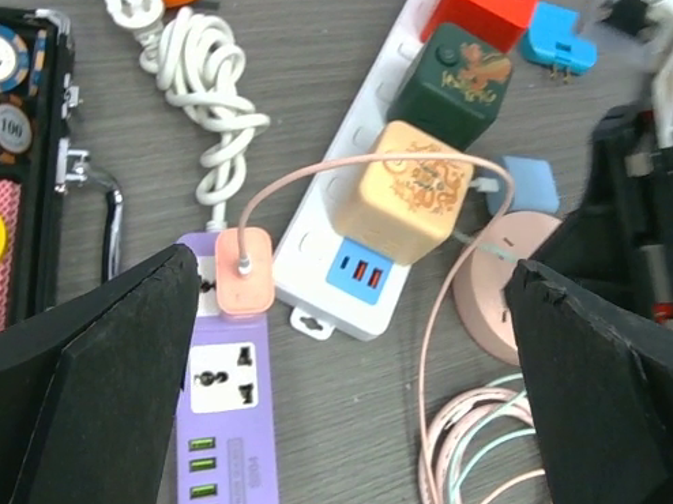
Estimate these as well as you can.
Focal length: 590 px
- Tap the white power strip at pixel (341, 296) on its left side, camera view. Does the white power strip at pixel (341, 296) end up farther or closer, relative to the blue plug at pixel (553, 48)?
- closer
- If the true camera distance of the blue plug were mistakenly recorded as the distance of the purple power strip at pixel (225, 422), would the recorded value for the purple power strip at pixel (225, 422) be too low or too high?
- too high
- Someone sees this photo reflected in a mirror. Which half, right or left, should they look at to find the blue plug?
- left
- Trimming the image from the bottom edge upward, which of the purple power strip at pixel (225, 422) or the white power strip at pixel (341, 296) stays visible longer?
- the white power strip
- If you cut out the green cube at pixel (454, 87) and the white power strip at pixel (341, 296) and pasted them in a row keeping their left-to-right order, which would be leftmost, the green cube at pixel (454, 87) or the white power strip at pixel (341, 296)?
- the white power strip
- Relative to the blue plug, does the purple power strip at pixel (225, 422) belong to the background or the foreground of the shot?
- the foreground
